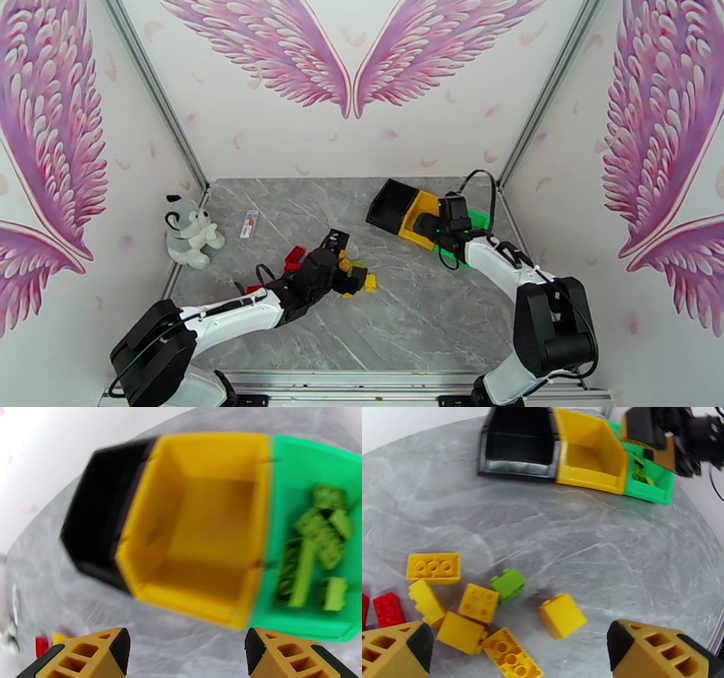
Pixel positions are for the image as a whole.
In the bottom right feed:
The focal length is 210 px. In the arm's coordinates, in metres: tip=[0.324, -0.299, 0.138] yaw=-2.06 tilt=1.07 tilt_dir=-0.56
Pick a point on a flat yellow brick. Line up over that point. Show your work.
Flat yellow brick: at (434, 567)
Where the gripper would land: (509, 644)
Gap right in the picture ≈ -0.089 m
Gap up in the picture ≈ 0.080 m
Picture right, in the arm's axes = (cos(yaw), sin(yaw)) = (cos(-2.06), sin(-2.06)) = (-0.470, -0.883)
Picture up, in the arm's axes = (-sin(yaw), cos(yaw)) = (0.883, -0.470)
Move = gap right · picture right + gap up · picture up = -0.089 · (-0.470, -0.883) + 0.080 · (0.883, -0.470) = (0.112, 0.041) m
Target = tip + move = (0.324, -0.299) + (0.112, 0.041) = (0.436, -0.258) m
Length of the move = √(0.112² + 0.041²) = 0.119 m
Lined up already (within 0.02 m)? 0.119 ≥ 0.02, so no
